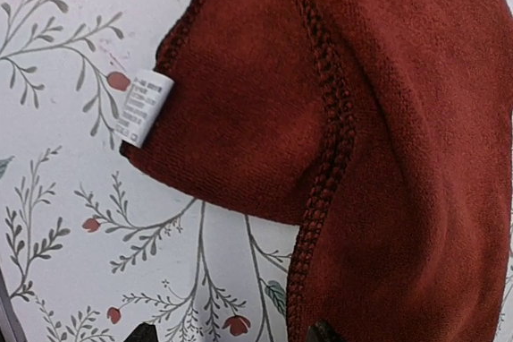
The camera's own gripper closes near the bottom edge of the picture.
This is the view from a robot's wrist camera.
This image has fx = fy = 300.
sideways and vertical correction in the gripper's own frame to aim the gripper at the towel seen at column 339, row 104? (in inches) Right 1.4 in; up 2.7 in.
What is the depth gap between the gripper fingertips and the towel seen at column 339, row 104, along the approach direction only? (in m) Roughly 0.035 m.
